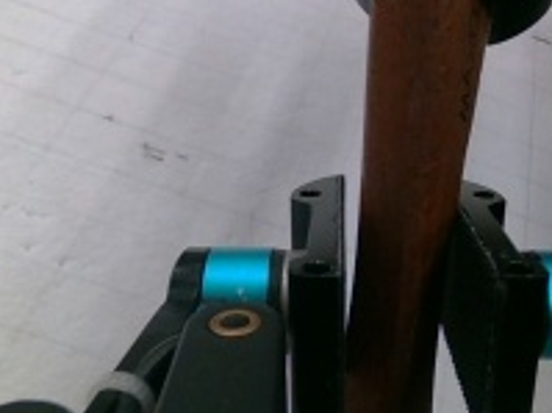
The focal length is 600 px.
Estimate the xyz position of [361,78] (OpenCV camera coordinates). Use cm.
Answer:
(3.6, -5.3, 24.8)

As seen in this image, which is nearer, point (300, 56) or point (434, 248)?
point (434, 248)

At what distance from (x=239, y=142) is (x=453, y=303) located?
0.463 ft

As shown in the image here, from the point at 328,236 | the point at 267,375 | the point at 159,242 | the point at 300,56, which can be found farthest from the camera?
the point at 300,56

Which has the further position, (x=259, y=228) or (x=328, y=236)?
(x=259, y=228)

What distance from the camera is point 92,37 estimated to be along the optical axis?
0.777 ft

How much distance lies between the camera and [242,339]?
66 mm

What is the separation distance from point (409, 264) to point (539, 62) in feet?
0.75

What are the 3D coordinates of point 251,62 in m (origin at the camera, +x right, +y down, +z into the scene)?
(-0.009, -0.058, 0.243)

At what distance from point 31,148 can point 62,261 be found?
4.4 centimetres

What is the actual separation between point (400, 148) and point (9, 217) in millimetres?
144

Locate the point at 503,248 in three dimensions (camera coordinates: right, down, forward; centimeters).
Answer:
(3.1, 0.6, 7.9)

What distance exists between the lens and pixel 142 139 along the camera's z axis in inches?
8.41

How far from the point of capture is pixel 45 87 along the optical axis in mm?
220

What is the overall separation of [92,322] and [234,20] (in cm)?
14.2

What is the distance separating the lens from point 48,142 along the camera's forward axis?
207 mm

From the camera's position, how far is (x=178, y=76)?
0.23m

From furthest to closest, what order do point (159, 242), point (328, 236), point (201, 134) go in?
point (201, 134)
point (159, 242)
point (328, 236)

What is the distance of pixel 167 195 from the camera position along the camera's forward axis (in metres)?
0.20

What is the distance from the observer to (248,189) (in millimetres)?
208

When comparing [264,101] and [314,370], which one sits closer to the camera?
[314,370]

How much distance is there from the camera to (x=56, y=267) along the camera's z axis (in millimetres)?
183

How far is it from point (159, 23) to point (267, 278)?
0.19m
